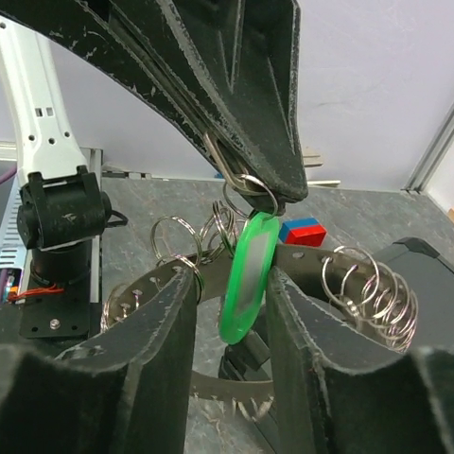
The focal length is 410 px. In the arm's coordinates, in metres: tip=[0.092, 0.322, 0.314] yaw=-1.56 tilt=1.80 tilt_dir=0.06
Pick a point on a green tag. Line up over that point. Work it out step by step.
Green tag: at (255, 248)
Where the gripper would land: (231, 274)
Error right in the image ≈ 0.003 m
Error up in the image ≈ -0.011 m (measured in the arm's xy plane; from this camera angle, the point appears above the landing spot)
Image right, in the arm's axes = (cos(yaw), sin(yaw)) = (cos(-1.56), sin(-1.56)) = (0.011, -1.000)
Image up, in the arm's axes = (-sin(yaw), cos(yaw)) = (1.000, 0.011)
Move = error right · image right + error up · image up = 0.003 · (0.011, -1.000) + (-0.011) · (1.000, 0.011) = (-0.011, -0.003) m
Target = tip + move = (0.092, 0.322) + (-0.011, -0.003) = (0.081, 0.319) m
Length of the move = √((-0.011)² + (-0.003)²) = 0.011 m
Already lined up (within 0.02 m)? 0.011 < 0.02, so yes
